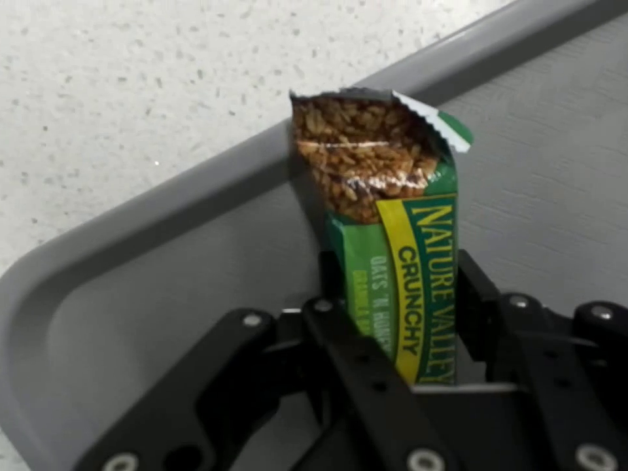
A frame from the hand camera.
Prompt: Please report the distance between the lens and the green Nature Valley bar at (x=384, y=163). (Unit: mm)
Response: Approximately 140 mm.

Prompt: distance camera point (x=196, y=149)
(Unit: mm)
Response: Approximately 181 mm.

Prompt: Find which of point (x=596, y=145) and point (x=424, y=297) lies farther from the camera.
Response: Point (x=596, y=145).

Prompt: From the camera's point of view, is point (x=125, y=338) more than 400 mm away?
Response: No.

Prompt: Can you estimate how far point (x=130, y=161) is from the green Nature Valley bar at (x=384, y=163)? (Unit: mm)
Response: Approximately 101 mm.

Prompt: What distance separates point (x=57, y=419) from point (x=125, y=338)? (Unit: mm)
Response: Approximately 46 mm.

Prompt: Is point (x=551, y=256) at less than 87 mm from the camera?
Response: No.

